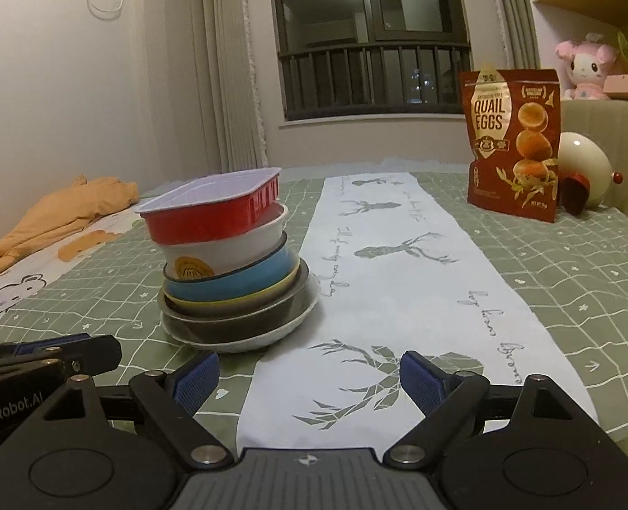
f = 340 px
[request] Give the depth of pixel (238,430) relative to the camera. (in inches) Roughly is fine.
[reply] 9 in.
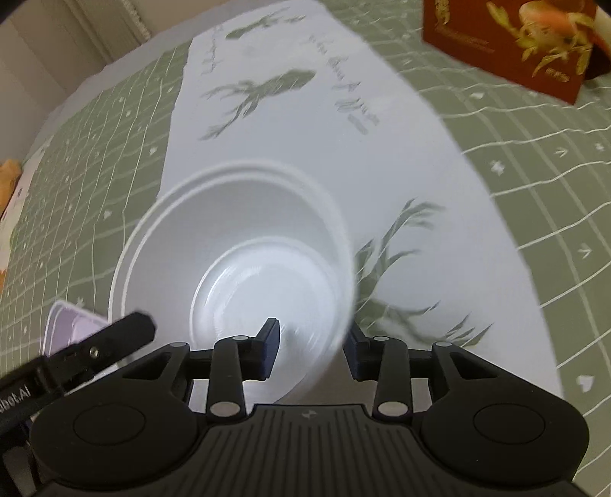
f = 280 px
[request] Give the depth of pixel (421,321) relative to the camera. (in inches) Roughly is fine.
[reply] 7 in.
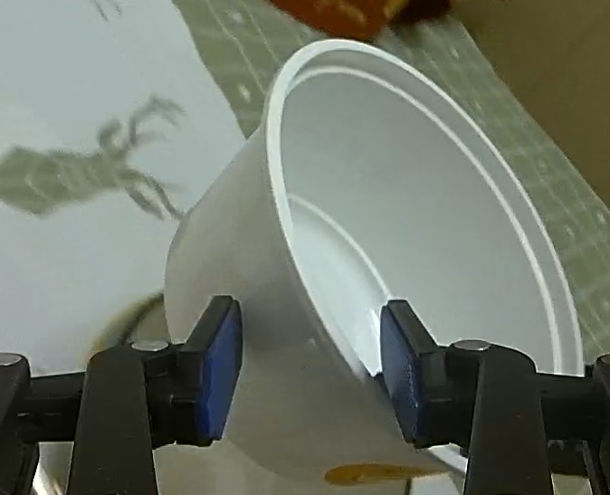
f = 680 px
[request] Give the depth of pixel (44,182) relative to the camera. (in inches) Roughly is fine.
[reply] 14 in.
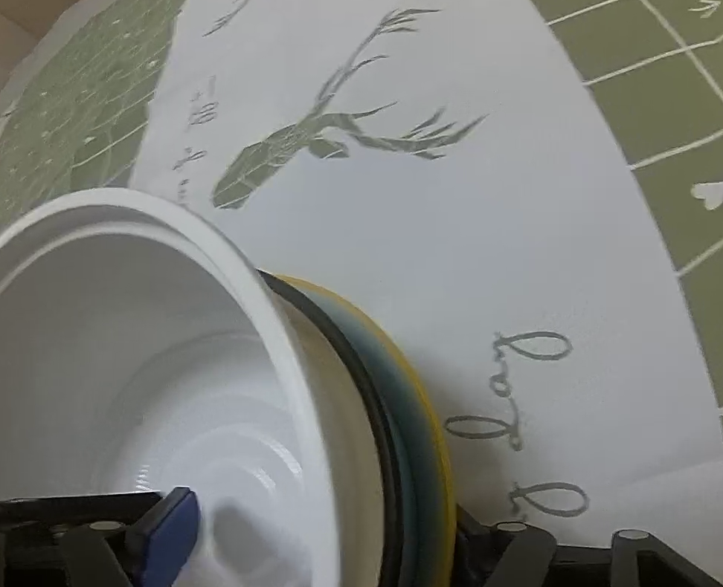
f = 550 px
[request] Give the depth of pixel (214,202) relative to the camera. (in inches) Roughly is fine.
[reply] 12 in.
